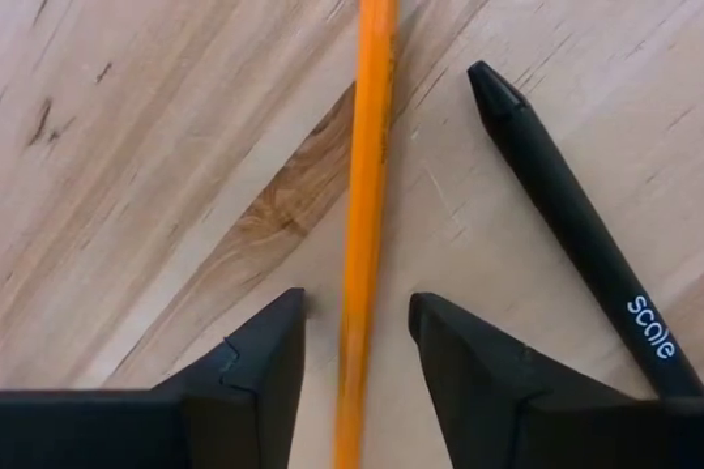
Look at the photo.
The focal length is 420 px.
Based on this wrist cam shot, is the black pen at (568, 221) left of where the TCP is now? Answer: Nope.
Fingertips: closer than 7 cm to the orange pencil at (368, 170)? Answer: Yep.
